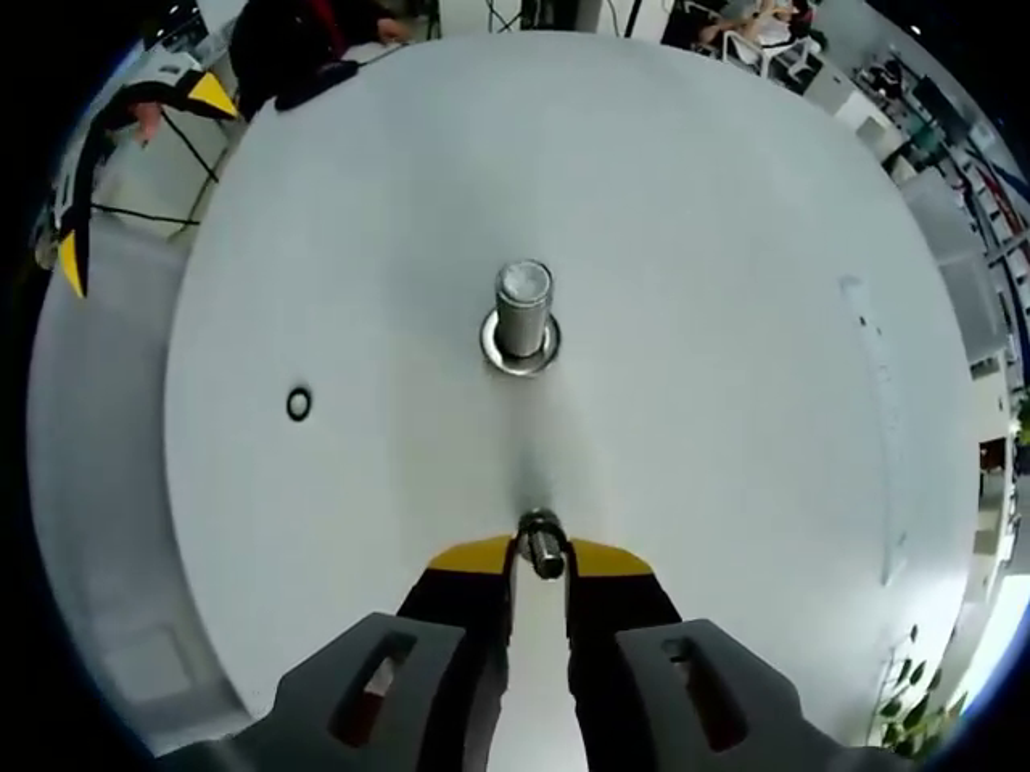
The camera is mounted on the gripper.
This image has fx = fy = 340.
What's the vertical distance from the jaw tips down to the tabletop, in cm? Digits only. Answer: 2.4
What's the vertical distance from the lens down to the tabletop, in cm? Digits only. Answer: 15.9
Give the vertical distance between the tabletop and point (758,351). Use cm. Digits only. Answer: 0.0
